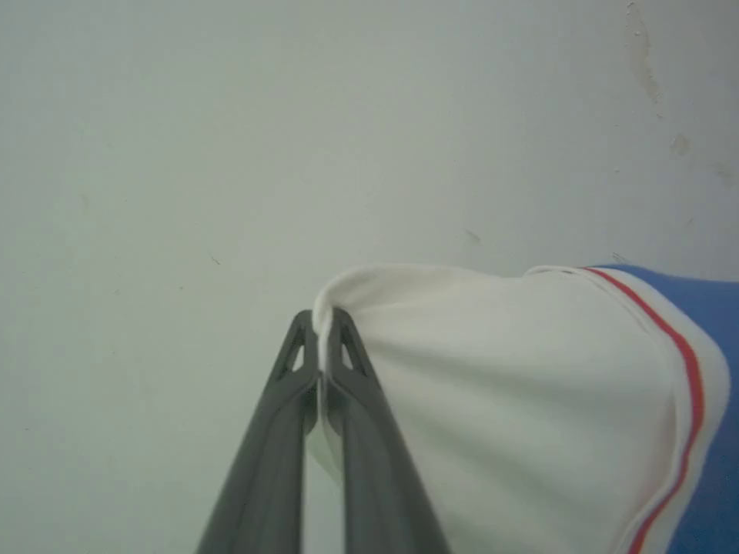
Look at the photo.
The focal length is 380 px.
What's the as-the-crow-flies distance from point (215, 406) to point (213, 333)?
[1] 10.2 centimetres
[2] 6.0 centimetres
2
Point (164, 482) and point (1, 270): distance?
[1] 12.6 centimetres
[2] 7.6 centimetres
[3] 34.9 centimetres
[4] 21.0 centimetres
4
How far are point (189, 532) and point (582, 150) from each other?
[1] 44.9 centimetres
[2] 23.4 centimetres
1
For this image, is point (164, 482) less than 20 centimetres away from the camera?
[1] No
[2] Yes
1
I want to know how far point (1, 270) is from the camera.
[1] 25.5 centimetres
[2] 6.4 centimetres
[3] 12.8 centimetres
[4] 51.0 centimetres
1
